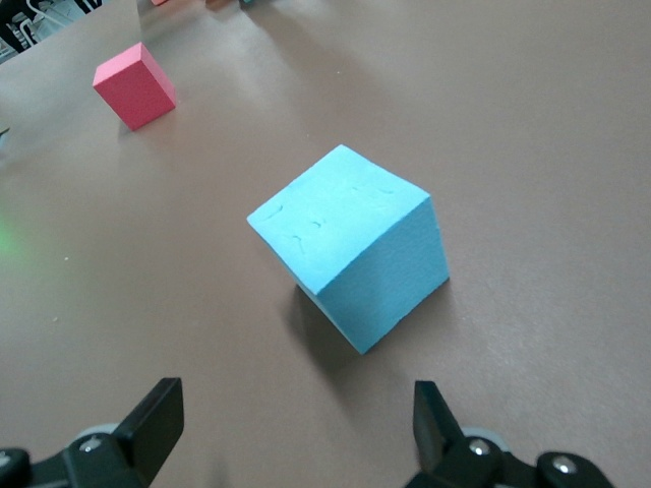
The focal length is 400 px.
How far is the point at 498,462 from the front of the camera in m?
0.098

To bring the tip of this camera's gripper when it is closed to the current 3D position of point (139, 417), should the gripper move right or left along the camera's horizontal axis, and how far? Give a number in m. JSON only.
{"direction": "left", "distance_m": 0.047}

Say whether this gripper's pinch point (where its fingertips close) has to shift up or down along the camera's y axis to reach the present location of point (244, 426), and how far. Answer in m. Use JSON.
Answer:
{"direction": "down", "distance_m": 0.027}

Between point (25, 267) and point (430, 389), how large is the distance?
38.0cm

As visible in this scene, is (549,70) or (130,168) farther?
(130,168)

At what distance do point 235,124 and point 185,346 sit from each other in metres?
0.226

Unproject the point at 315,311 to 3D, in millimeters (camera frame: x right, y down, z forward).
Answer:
(-7, 36, 213)

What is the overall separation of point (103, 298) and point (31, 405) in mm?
77

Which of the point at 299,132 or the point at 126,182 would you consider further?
the point at 126,182

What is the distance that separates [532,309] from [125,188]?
1.184 feet

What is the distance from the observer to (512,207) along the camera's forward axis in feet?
0.677

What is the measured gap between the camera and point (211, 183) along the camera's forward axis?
327mm

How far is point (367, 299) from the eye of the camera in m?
0.165

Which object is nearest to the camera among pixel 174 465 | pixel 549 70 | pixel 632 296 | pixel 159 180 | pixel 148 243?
pixel 632 296

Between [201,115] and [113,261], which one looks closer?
[113,261]

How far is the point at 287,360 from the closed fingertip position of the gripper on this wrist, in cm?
3.8

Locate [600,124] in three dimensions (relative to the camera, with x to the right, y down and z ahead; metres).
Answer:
(0.152, -0.068, 0.218)

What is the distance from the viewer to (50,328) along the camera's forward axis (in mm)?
288

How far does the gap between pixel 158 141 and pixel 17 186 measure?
0.715ft

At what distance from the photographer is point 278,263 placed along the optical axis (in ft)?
0.800

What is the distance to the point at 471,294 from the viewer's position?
186 mm

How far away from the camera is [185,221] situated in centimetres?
30.7

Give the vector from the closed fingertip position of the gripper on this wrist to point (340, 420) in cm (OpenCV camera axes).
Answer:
(1.6, 1.7, 0.8)

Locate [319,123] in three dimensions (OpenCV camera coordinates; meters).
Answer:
(-0.007, -0.100, 0.322)

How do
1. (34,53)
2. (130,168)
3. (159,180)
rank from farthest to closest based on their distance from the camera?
(34,53) > (130,168) > (159,180)

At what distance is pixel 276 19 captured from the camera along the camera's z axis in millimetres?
508

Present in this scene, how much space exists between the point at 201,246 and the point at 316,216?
5.67 inches
